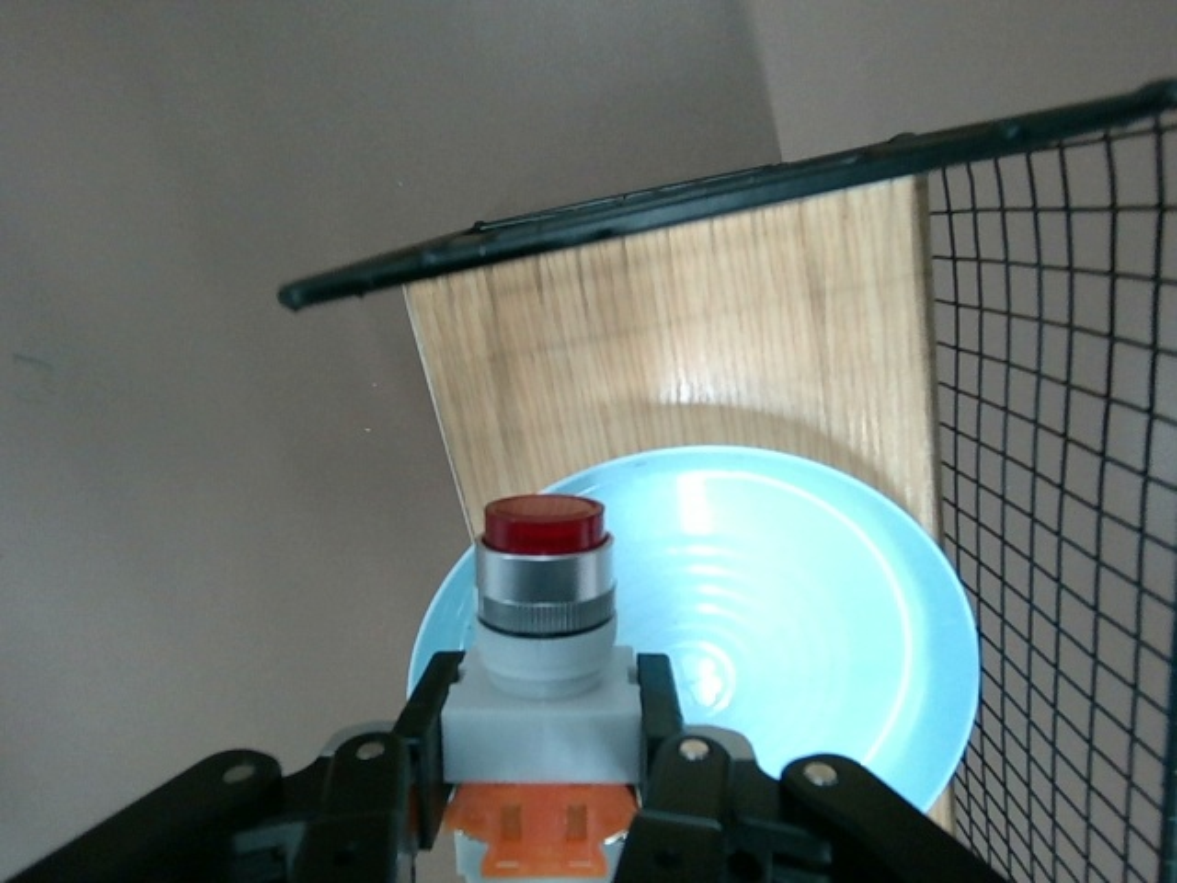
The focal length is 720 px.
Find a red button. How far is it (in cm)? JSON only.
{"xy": [537, 523], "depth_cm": 12.9}
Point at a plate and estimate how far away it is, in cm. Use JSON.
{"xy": [806, 611], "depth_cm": 24.0}
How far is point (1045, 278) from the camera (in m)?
0.36
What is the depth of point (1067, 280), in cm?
36.5
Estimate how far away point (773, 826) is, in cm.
10.6
